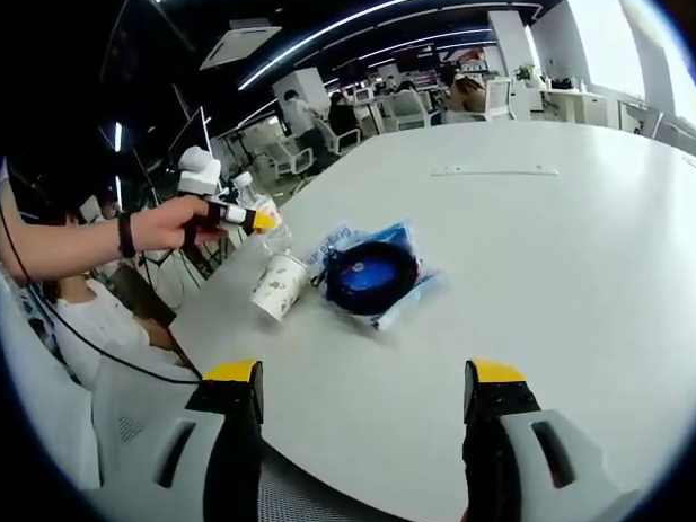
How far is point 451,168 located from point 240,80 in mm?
5683

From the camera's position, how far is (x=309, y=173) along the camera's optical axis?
10.598ft

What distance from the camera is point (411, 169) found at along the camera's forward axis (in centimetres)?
56.5

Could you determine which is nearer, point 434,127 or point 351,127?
point 434,127

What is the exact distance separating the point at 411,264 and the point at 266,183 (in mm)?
4760

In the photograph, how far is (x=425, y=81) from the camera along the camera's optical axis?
2.428 metres

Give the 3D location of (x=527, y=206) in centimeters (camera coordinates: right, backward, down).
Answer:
(28.8, -29.7, -8.7)

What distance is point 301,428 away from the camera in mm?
185

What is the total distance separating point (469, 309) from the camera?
221mm

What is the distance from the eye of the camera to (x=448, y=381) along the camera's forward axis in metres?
0.175

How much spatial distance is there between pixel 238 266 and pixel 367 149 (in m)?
0.702

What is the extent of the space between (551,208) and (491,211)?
11.0 cm

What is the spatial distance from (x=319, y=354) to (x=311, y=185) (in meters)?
0.638

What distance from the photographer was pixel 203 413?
0.059 m

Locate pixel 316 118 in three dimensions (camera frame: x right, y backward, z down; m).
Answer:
(-0.464, -2.917, -2.003)

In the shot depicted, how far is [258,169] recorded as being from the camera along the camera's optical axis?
4498 mm

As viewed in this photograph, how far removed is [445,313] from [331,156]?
3232 millimetres

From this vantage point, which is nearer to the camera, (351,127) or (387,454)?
(387,454)

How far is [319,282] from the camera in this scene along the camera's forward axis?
298 millimetres

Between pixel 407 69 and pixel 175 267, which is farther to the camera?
pixel 407 69

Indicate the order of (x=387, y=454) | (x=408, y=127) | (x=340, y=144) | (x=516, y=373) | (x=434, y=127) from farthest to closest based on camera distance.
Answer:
(x=340, y=144) > (x=408, y=127) > (x=434, y=127) > (x=387, y=454) > (x=516, y=373)

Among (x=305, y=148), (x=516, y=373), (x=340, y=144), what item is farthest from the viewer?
(x=305, y=148)

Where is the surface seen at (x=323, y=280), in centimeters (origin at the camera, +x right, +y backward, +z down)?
(-3.1, -29.9, 2.4)
